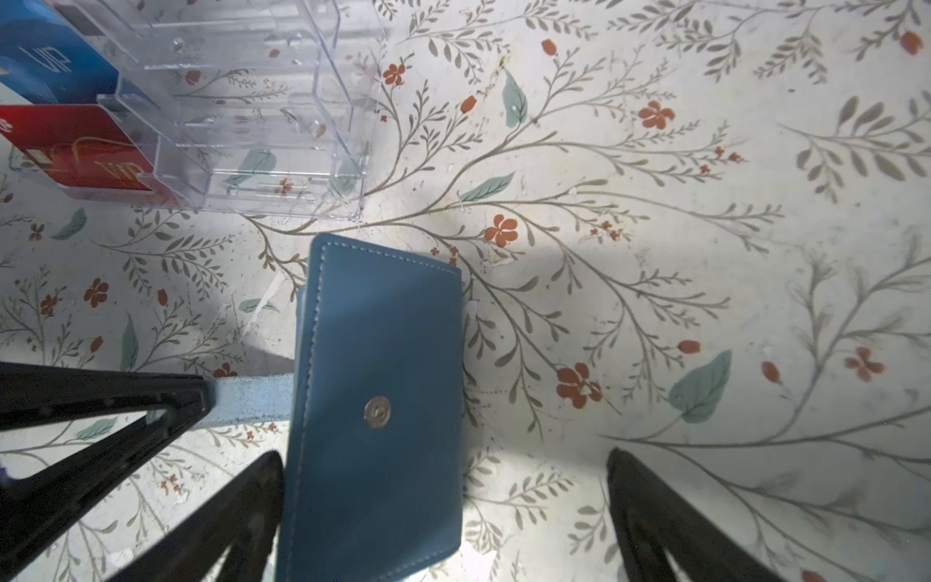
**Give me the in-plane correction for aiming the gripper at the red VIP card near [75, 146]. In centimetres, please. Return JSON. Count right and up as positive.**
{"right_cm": -19.6, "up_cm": 7.1}

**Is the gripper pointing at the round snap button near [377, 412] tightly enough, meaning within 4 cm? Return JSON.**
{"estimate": true}

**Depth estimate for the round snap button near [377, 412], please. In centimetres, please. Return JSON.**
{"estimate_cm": 10.9}

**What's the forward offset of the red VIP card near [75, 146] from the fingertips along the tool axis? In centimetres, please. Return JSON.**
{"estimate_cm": 12.6}

